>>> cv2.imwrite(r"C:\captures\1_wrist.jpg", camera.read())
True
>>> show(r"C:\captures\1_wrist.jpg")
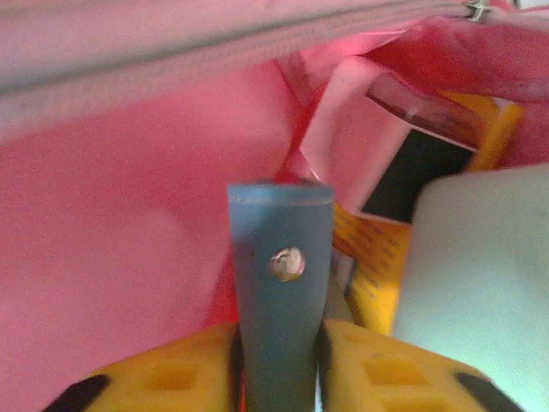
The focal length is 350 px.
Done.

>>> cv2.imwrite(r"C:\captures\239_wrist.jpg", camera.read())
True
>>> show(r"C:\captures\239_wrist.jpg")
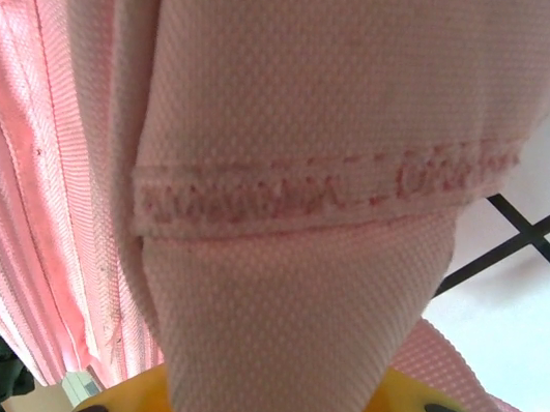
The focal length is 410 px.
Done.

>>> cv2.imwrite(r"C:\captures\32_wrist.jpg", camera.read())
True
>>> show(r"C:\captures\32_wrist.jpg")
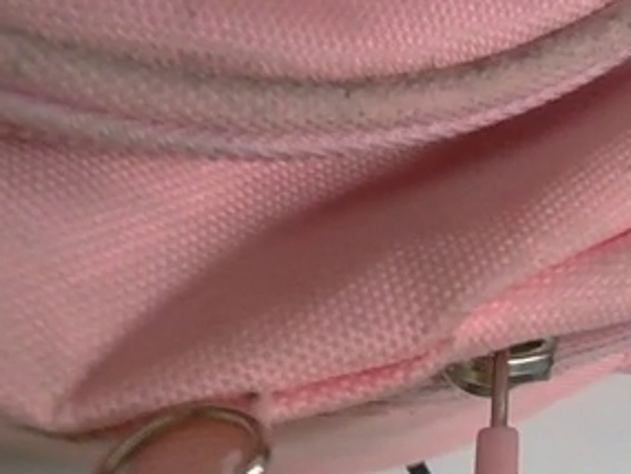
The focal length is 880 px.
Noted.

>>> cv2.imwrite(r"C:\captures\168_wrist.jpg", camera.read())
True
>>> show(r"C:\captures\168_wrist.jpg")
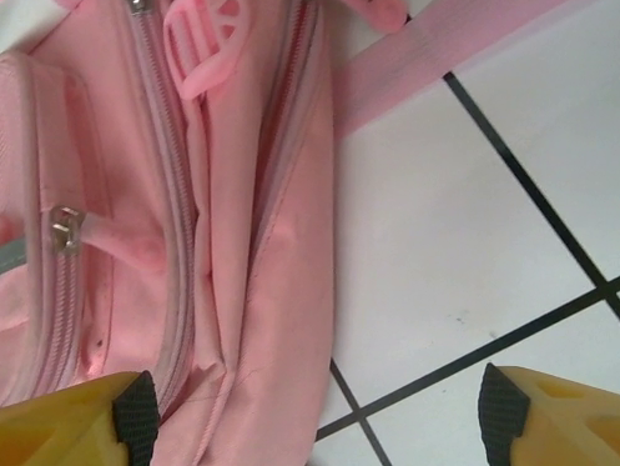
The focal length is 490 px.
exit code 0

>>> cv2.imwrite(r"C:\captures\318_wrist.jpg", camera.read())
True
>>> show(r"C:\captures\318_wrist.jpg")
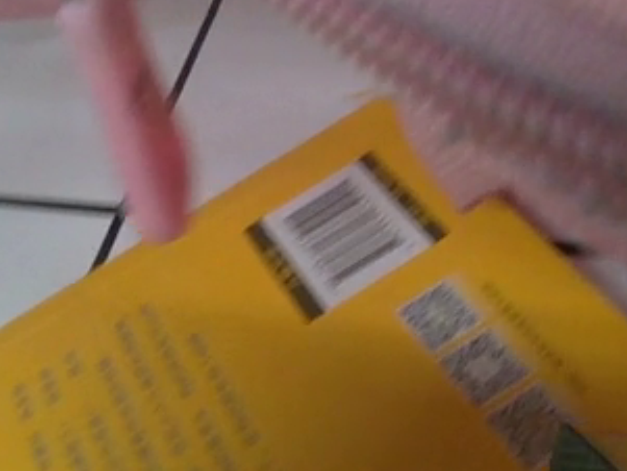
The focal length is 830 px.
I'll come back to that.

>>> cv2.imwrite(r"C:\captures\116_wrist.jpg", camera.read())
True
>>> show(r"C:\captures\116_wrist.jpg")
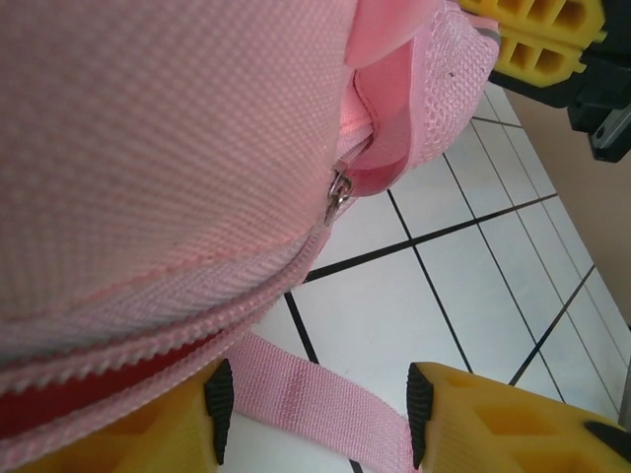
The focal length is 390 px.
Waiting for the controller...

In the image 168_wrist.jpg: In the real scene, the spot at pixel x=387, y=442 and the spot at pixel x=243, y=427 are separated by 55 millimetres, point to point.
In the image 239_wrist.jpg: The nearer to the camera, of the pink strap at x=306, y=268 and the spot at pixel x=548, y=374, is the pink strap at x=306, y=268.
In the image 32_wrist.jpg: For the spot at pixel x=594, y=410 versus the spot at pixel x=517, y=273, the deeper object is the spot at pixel x=594, y=410.
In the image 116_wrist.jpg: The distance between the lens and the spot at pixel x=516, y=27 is 163 millimetres.
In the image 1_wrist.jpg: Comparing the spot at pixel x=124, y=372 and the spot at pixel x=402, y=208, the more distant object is the spot at pixel x=402, y=208.
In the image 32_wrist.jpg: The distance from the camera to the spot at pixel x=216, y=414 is 82 millimetres.
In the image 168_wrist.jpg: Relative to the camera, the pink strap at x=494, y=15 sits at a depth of 163 millimetres.
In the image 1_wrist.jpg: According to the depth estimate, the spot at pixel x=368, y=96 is 162 millimetres from the camera.
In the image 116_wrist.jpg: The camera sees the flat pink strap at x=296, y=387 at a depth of 133 millimetres.
